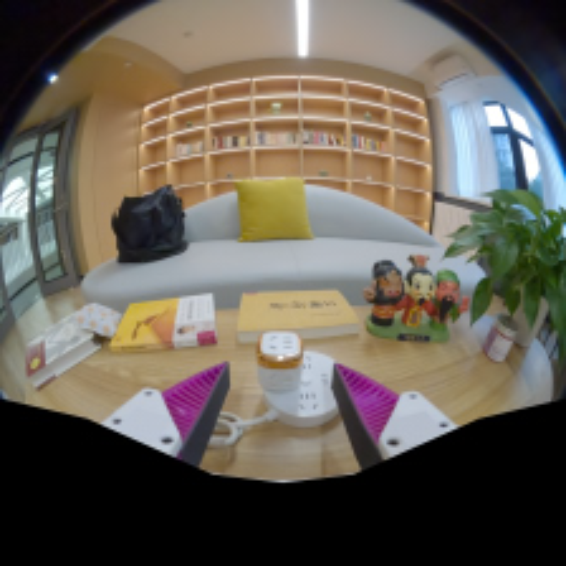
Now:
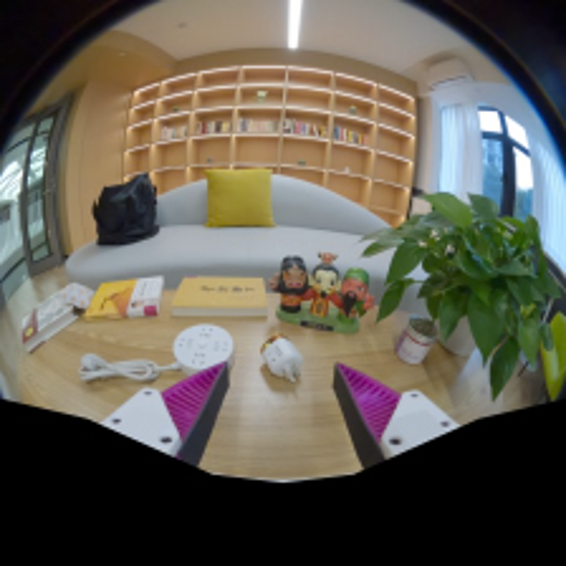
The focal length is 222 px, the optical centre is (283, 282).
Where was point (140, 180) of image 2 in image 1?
[164, 191]
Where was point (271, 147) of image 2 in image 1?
[292, 160]
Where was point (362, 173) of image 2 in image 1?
[384, 180]
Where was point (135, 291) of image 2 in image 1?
[179, 313]
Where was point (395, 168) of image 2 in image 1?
[414, 173]
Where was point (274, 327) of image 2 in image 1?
[370, 344]
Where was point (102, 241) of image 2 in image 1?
[123, 258]
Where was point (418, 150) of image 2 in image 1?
[434, 153]
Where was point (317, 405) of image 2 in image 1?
hidden
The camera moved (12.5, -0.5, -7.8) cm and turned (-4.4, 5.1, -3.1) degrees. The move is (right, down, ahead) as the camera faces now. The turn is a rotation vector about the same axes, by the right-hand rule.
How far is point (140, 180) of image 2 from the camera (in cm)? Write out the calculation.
In image 1: (164, 191)
Lens distortion: too large to triangulate
Depth by eye ~ 89.1 cm
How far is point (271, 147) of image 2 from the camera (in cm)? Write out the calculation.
In image 1: (292, 160)
Lens distortion: too large to triangulate
Depth by eye ~ 232.8 cm
